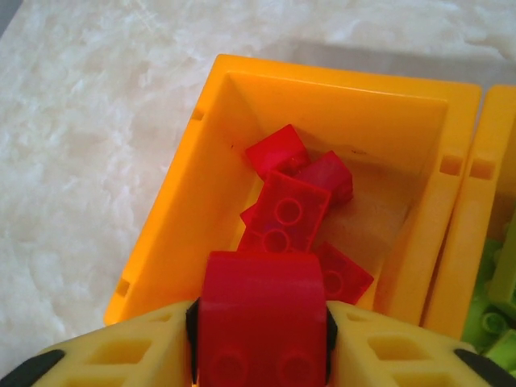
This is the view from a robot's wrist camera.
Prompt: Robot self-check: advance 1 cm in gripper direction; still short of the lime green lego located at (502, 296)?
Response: yes

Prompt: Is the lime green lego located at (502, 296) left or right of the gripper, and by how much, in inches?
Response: Maybe 4.0 in to the right.

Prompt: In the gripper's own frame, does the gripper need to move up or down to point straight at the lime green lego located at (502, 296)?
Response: It's down in the gripper's frame.

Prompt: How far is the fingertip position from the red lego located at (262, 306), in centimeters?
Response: About 1.9 cm straight-line.

